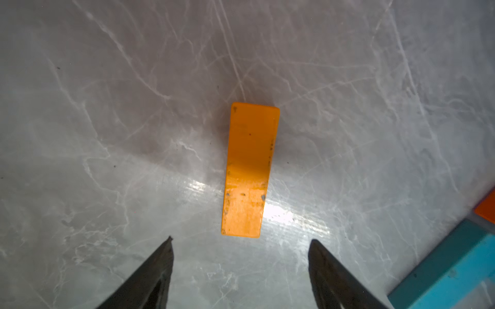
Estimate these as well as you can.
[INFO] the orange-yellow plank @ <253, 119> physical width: 1.1 inches
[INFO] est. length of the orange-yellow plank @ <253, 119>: 3.4 inches
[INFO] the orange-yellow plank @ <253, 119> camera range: 4.0 inches
